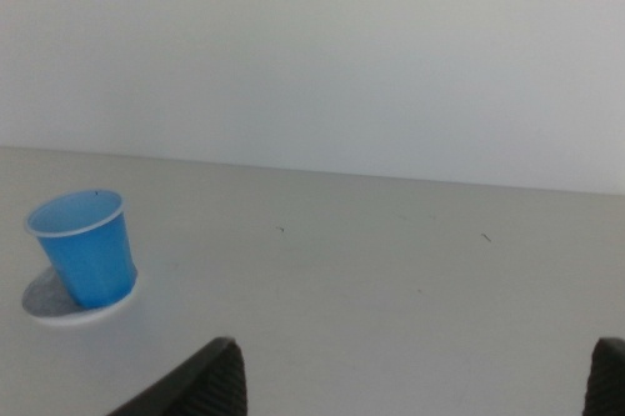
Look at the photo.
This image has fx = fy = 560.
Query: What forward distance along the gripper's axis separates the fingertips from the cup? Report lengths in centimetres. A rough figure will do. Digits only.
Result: 32
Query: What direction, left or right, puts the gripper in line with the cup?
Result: left
